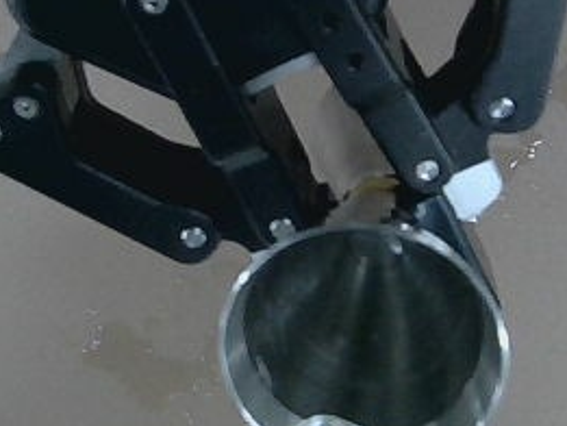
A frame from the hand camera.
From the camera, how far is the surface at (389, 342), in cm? Around 21.7 centimetres
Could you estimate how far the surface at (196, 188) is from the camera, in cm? Around 22.2 centimetres
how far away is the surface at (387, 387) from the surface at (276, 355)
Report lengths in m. Around 0.025 metres
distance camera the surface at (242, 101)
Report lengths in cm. Around 19.9 centimetres
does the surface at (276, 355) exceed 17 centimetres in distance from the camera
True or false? True
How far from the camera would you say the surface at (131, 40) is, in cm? Around 19.6 centimetres
